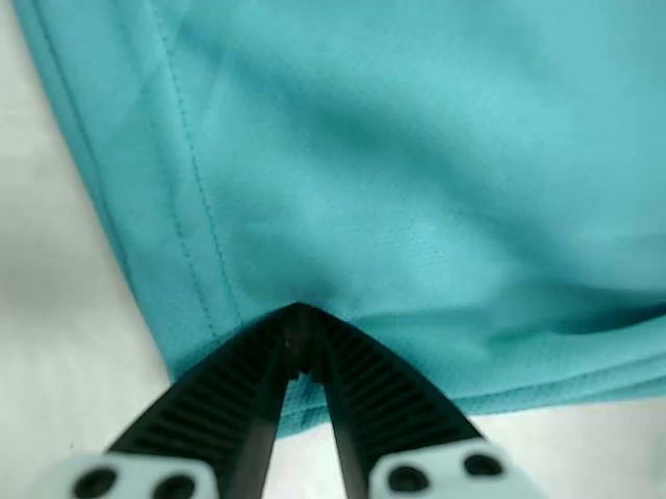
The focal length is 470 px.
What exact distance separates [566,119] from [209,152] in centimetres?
8.3

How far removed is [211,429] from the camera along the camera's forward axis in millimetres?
86

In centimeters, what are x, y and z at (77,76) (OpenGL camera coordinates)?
(-5.3, 3.6, -9.7)

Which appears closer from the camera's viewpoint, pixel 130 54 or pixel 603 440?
pixel 130 54

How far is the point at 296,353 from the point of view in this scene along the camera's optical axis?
0.114 meters

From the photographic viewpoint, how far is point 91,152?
4.05 inches

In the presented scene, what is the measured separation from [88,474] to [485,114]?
0.103m

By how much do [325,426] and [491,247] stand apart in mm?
66

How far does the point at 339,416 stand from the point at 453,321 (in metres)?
0.045

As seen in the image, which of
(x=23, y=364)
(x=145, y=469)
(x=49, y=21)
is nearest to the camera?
(x=145, y=469)

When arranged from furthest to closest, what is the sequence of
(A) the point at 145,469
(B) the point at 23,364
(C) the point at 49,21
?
(B) the point at 23,364, (C) the point at 49,21, (A) the point at 145,469

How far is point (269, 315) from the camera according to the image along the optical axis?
119 mm

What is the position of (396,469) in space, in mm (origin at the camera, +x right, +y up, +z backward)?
(10, -35, -75)

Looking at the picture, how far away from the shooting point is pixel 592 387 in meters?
0.125

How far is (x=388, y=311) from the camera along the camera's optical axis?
12.3 cm

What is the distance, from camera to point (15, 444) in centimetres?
13.4

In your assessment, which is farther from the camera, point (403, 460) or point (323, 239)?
point (323, 239)

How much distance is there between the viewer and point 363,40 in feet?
0.331

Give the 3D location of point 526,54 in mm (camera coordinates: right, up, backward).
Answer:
(43, 44, -106)

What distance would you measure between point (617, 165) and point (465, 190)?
0.121 ft

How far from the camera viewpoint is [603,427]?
5.18 inches

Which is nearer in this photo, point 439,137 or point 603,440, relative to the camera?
point 439,137

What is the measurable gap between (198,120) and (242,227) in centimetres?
2.6
